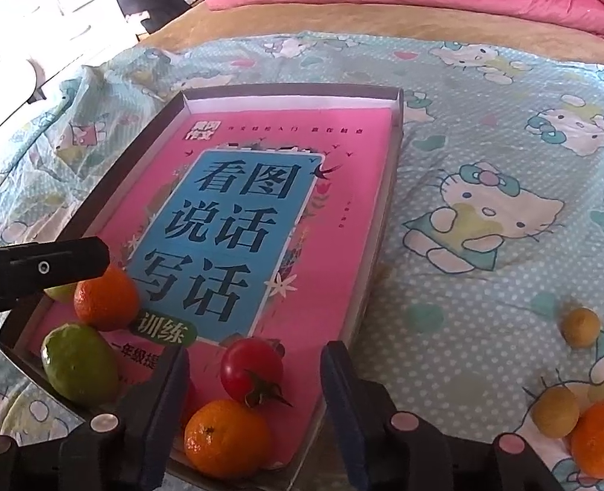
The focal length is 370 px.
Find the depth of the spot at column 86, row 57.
The depth is 112.2 centimeters.

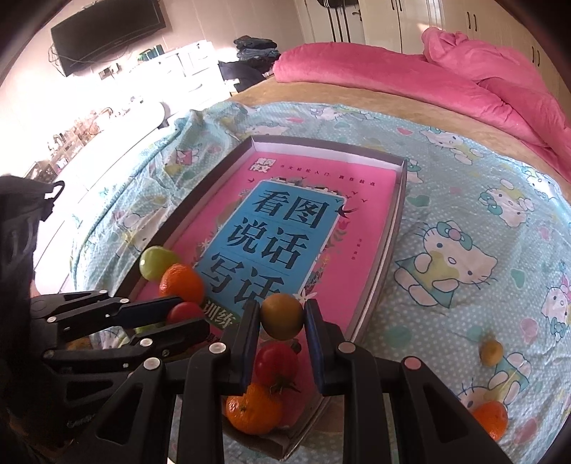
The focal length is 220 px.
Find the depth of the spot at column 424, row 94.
The depth is 38.2 centimeters.

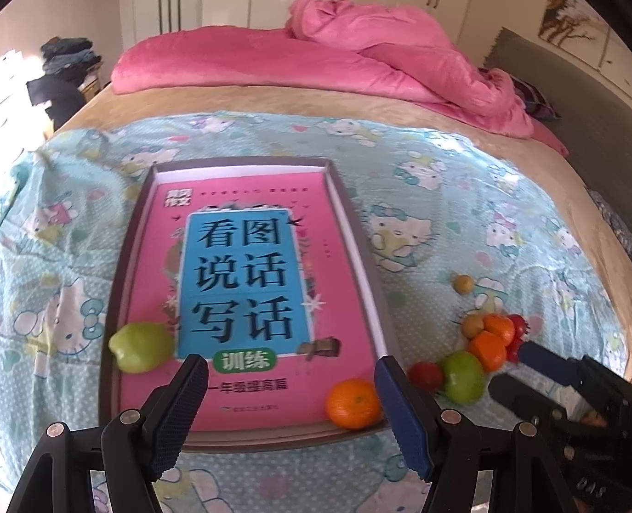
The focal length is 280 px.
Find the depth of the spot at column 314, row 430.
The depth is 17.7 centimeters.

